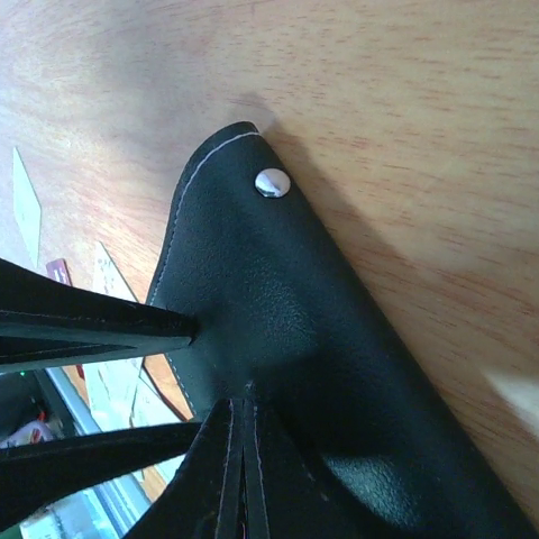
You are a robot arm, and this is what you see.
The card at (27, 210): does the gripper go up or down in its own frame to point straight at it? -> Down.
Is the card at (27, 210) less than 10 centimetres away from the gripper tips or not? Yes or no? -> No.
